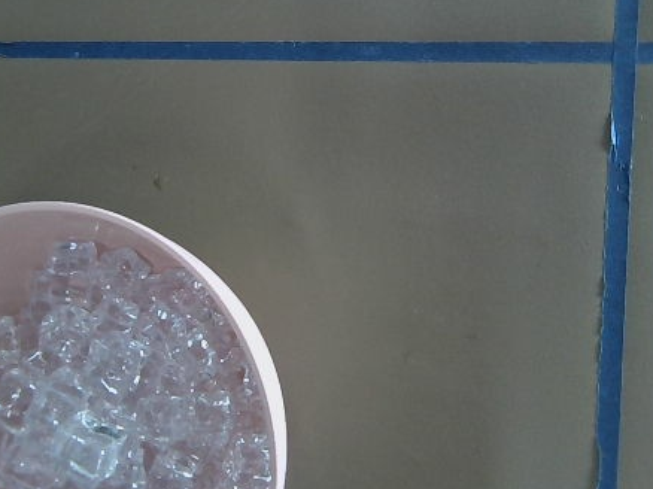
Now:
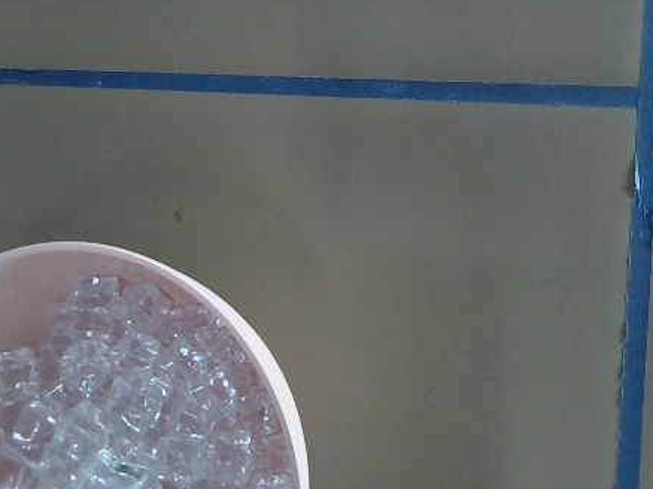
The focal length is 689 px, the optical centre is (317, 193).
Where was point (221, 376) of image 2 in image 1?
[199, 338]
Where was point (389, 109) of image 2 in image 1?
[366, 71]
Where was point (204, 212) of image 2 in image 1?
[183, 179]
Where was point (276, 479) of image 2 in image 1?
[256, 438]
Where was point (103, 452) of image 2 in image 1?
[82, 414]
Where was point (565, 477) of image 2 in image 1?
[546, 433]
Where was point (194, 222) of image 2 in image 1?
[173, 190]
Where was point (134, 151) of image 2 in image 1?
[113, 120]
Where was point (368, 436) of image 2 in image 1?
[350, 397]
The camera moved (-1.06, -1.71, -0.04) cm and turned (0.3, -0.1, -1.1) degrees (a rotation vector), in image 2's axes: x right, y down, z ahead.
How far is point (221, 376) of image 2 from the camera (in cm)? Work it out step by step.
Match in image 1: (199, 338)
Lens distortion: small
Corrected for the turn = (199, 338) rotated by (-0.3, 0.1, 1.1) degrees = (197, 339)
Shift in y = 339 - 376 = -37 px
Pixels from centre = 339 - 193 = 146 px
Depth = (focal length · move down - pixels from centre · move ahead) / shift = (689 · (-1.71) - 146 · (-0.04)) / (-37) = (-1178.19 - (-5.84)) / (-37) = -1172.35 / (-37) = 31.7 cm
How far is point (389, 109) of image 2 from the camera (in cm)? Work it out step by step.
Match in image 1: (366, 71)
Lens distortion: small
Corrected for the turn = (366, 71) rotated by (-0.3, 0.1, 1.1) degrees = (369, 76)
Shift in y = 76 - 109 = -33 px
Pixels from centre = 76 - 193 = -117 px
Depth = (focal length · move down - pixels from centre · move ahead) / shift = (689 · (-1.71) - (-117) · (-0.04)) / (-33) = (-1178.19 - 4.68) / (-33) = -1182.87 / (-33) = 35.8 cm
